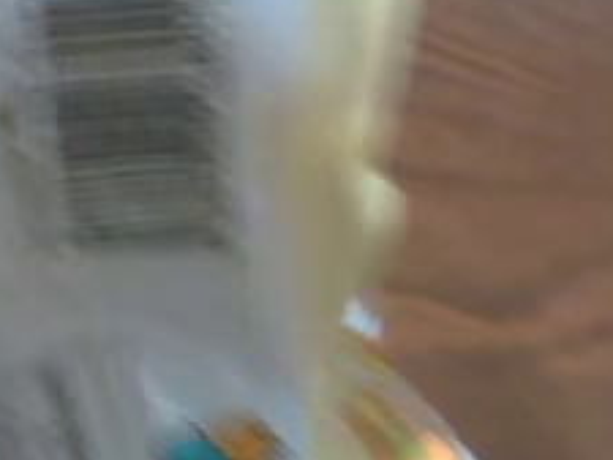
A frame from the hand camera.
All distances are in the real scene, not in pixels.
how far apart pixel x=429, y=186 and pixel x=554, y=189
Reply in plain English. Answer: 6 cm or so.
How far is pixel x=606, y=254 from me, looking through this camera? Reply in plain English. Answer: About 30 cm from the camera.
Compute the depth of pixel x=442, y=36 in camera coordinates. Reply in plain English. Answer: 25 cm, roughly.
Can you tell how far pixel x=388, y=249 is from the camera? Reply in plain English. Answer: Depth: 23 cm.
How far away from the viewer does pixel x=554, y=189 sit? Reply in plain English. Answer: Looks like 28 cm.
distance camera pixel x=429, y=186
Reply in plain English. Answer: Depth: 24 cm.
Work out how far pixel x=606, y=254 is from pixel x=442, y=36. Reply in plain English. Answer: They're about 10 cm apart.
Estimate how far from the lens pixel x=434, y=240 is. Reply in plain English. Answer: Close to 24 cm.
